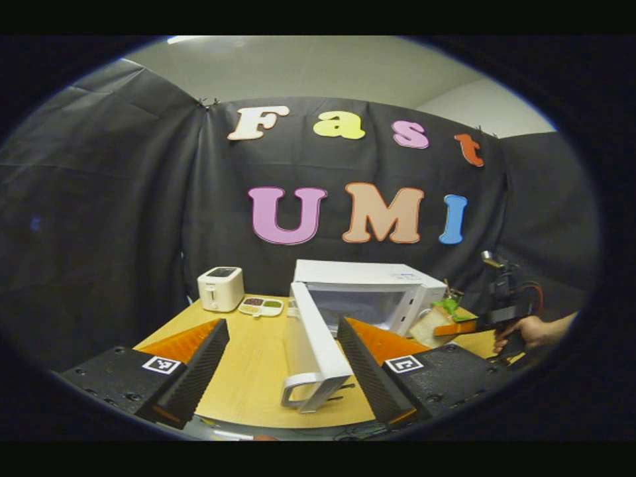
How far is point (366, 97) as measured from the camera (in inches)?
30.09

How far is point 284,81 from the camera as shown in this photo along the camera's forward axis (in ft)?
2.63

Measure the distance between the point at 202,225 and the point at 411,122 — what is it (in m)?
1.10

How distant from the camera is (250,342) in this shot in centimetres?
49.3

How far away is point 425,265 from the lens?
2.857 ft

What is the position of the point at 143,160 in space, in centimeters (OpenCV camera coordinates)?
(-58.9, -32.0, 49.8)

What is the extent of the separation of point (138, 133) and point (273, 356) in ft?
2.99

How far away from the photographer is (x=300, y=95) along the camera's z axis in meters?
0.81

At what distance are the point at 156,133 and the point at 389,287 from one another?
3.178ft

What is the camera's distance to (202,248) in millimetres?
802

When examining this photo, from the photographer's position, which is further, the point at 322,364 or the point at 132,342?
the point at 132,342

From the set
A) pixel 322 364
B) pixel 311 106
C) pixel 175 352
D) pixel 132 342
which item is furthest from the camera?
pixel 311 106

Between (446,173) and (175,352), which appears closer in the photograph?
(175,352)

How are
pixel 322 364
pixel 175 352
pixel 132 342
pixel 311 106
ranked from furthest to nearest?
pixel 311 106, pixel 132 342, pixel 322 364, pixel 175 352

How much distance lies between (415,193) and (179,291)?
1.17 m

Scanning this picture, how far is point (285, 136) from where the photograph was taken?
79.3cm

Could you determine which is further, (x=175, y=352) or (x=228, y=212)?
(x=228, y=212)

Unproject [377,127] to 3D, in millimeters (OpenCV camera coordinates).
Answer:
(286, -547, 789)

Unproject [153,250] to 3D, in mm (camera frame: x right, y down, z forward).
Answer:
(-619, 49, 623)

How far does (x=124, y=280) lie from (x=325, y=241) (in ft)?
2.60

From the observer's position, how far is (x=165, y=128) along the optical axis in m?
0.55

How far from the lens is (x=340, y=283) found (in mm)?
479

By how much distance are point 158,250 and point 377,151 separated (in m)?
1.01
